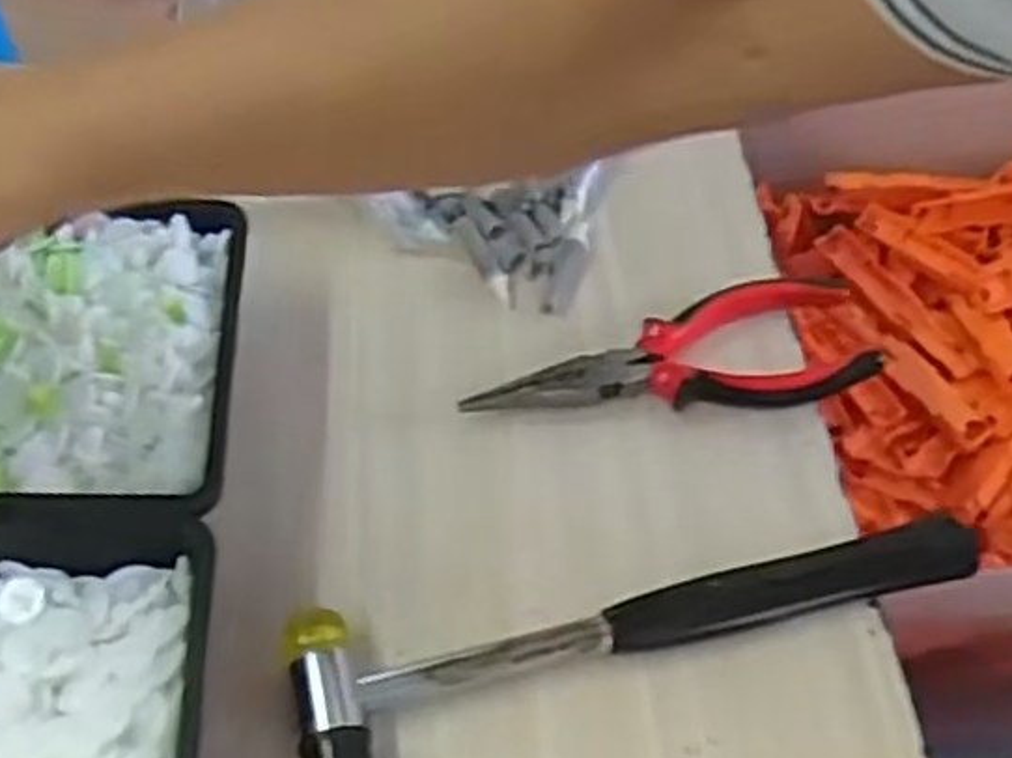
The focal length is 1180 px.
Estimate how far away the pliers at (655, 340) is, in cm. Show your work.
Opposite edges: (486, 390), (865, 380)
Physical span across the view ≈ 15.1 cm
Span in pixels = √((865 - 486)² + (390 - 380)²) = 379 px
Distance = focal length · physical span / span in pixels = 1180 · 15.1 / 379 = 47.0 cm
